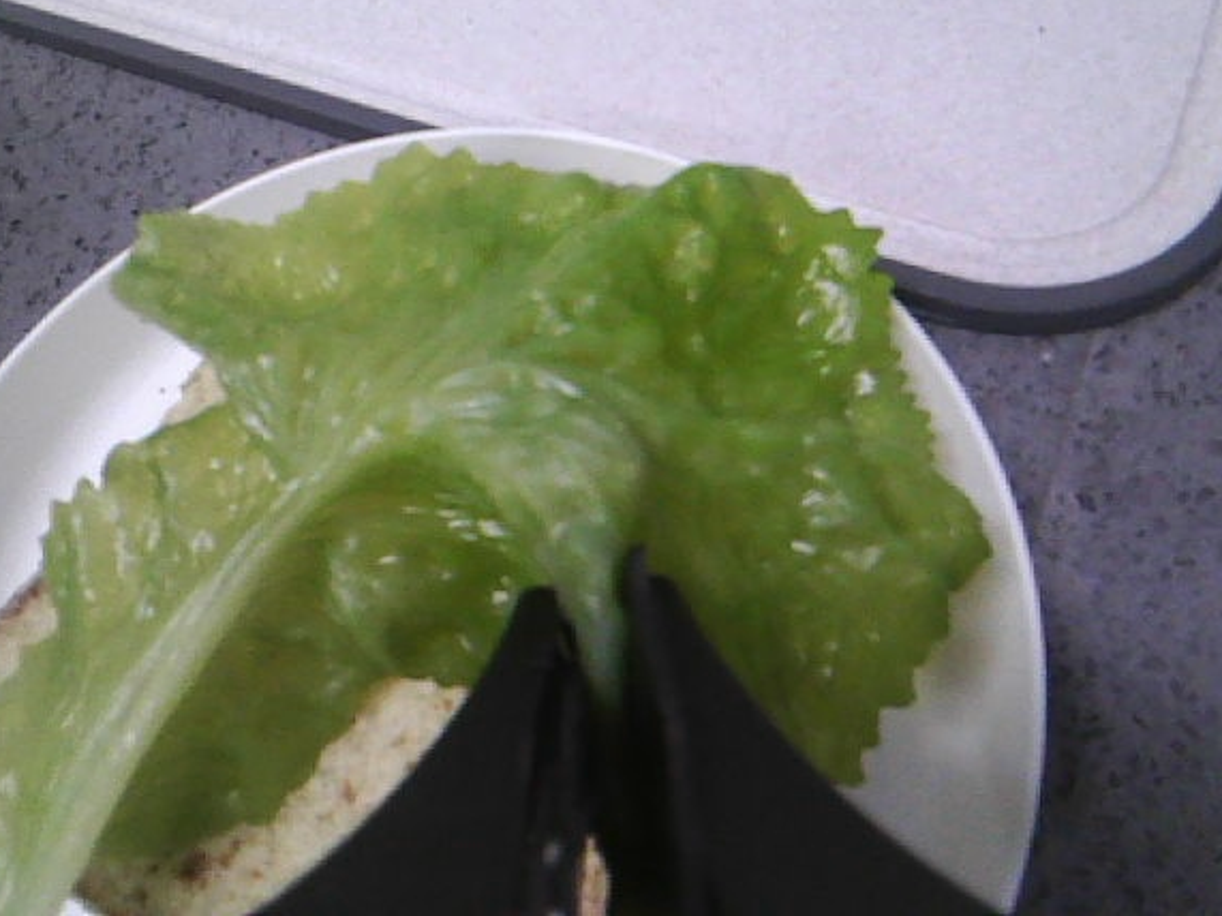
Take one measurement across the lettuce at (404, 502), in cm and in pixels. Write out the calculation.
Actual span ≈ 12.1 cm
Endpoints: (43, 562), (924, 416)
Span in pixels = √((924 − 43)² + (562 − 416)²) = 893 px
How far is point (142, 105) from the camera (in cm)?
25.4
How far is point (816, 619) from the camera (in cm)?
13.1
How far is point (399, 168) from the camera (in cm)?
16.9
